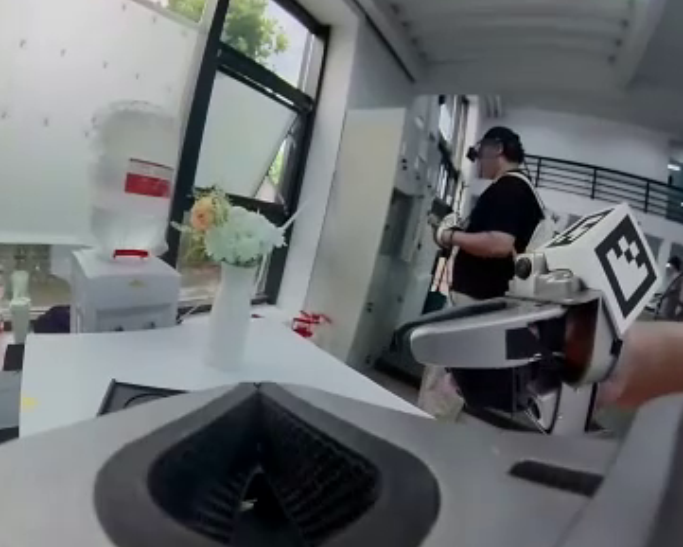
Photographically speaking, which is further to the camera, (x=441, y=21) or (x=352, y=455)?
(x=441, y=21)

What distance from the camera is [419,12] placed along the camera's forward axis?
1916 millimetres

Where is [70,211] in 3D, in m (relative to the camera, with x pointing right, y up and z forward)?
(-1.158, 0.257, 0.859)

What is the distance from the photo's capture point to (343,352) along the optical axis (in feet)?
6.27

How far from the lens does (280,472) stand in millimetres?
91

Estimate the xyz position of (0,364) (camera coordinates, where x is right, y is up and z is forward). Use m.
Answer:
(-1.161, -0.388, 0.543)

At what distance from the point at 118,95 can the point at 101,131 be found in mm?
619

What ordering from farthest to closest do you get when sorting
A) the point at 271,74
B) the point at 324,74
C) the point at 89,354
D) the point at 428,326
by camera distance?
the point at 324,74 → the point at 271,74 → the point at 89,354 → the point at 428,326

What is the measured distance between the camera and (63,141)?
73.7 centimetres

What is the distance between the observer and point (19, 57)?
0.45 m

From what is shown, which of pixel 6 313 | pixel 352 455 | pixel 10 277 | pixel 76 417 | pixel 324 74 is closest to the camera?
pixel 352 455

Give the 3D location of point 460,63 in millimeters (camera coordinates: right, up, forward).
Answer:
(1361, 2074, 2558)

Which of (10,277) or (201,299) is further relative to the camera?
(201,299)

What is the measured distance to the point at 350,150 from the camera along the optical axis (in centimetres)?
183.9

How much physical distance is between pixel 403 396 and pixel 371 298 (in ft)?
2.83

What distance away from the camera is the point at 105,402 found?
27.1cm

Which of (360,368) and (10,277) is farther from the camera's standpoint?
(360,368)

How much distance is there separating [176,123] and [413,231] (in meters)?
1.87

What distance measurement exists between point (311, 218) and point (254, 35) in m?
1.31

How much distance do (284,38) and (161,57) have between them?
1.00 m

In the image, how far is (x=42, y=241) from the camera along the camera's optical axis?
0.79 m

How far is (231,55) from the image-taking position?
124.3 centimetres

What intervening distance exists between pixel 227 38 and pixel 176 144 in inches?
42.48
